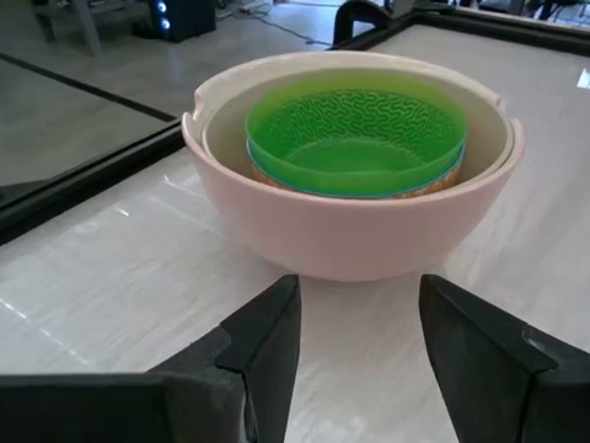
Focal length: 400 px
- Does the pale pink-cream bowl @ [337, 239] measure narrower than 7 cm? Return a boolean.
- False
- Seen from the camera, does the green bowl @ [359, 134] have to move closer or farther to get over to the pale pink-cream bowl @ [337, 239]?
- Closer.
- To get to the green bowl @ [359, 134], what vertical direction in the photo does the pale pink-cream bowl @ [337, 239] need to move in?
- Up.
